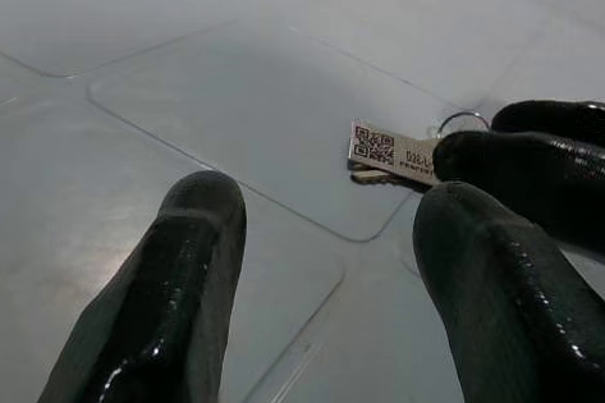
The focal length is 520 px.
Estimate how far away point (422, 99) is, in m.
0.234
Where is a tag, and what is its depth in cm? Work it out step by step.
Location: (400, 155)
Edge pixels: (350, 143), (431, 161)
Apparent size = √((431 − 350)² + (161 − 143)²) = 83 px
True size ≈ 3.1 cm
Depth = focal length × true size ÷ apparent size = 520 × 3.1 ÷ 83 = 19.4 cm
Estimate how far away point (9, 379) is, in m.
0.094
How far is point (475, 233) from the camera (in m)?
0.076
